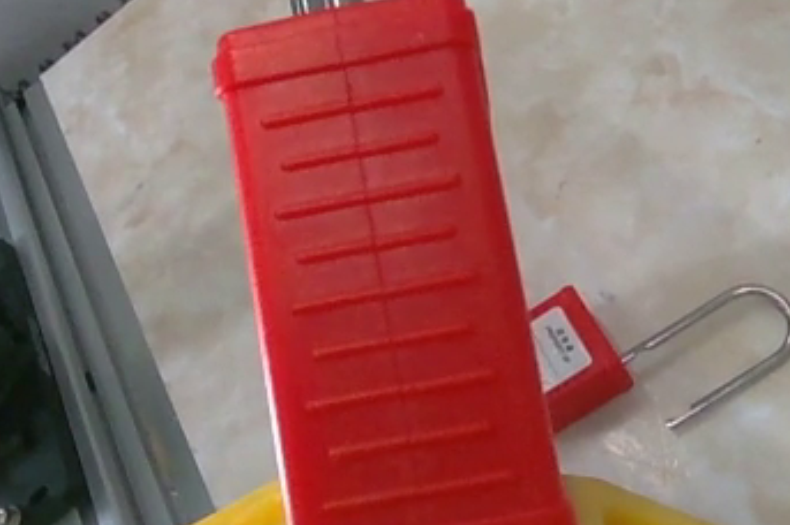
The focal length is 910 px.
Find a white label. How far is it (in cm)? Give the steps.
Location: (563, 355)
Edge pixels: (540, 314), (571, 376)
Size in pixels = √((571 − 540)² + (376 − 314)²) = 69 px
True size ≈ 2.5 cm
Distance = focal length × true size / size in pixels = 910 × 2.5 / 69 = 33.0 cm
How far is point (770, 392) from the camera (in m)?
0.295
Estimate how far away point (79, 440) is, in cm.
41.9
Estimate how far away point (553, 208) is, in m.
0.374
